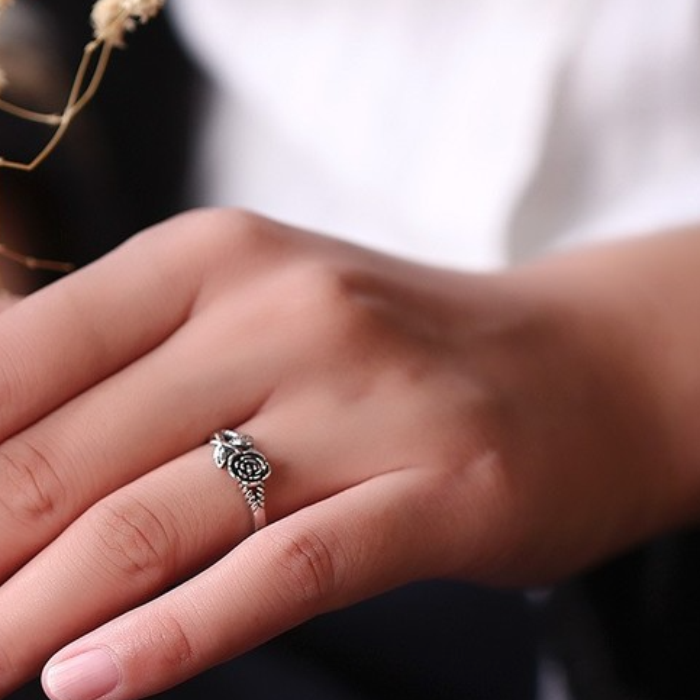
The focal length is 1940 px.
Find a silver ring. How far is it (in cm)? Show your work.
Position in the image: (244, 468)
Endpoints: (223, 428), (265, 521)
Apparent size = √((265 − 223)² + (521 − 428)²) = 102 px
True size ≈ 1.6 cm
Distance = focal length × true size ÷ apparent size = 1940 × 1.6 ÷ 102 = 30.4 cm
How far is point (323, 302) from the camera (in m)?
0.317
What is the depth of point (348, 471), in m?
0.310
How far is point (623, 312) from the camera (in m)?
0.360
